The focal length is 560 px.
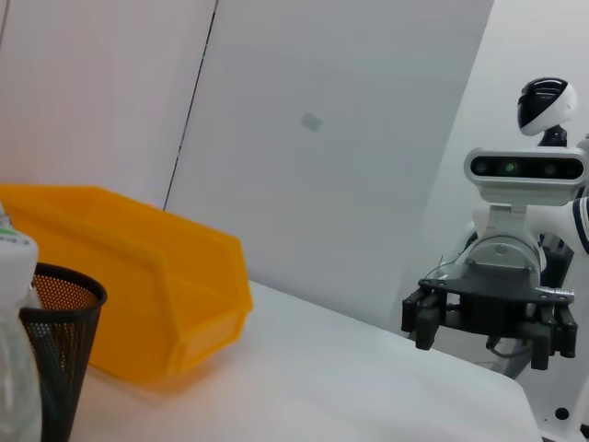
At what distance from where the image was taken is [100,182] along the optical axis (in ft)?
2.45

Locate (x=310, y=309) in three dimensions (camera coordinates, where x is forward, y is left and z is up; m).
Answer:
(0.822, -0.032, -0.127)

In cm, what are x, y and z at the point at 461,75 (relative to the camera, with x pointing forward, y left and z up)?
(81.1, -24.8, 21.1)

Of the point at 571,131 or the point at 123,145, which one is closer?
the point at 123,145

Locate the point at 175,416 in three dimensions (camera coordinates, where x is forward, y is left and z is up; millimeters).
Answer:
(443, 89, -152)

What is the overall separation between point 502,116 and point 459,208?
1.358 feet

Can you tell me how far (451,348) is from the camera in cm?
242.4

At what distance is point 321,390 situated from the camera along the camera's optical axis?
1.854 feet

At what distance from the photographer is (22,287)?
0.18 m

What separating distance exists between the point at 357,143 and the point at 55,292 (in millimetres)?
562

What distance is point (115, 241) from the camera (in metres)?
0.45

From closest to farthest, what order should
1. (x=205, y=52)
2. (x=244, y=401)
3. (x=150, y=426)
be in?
(x=150, y=426), (x=244, y=401), (x=205, y=52)

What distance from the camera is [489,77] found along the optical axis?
2347 millimetres

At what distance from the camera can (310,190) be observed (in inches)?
34.70

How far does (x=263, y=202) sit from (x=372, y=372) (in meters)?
0.35

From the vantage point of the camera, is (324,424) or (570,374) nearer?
(324,424)

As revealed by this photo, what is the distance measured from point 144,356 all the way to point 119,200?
20.7cm

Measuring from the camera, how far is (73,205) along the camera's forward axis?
23.01 inches

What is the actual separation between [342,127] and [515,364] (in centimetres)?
144.3

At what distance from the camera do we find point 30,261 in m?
0.18

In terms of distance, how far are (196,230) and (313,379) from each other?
0.20 meters

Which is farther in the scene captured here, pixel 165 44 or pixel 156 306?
pixel 165 44

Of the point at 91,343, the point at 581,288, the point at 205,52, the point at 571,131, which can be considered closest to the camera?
the point at 91,343
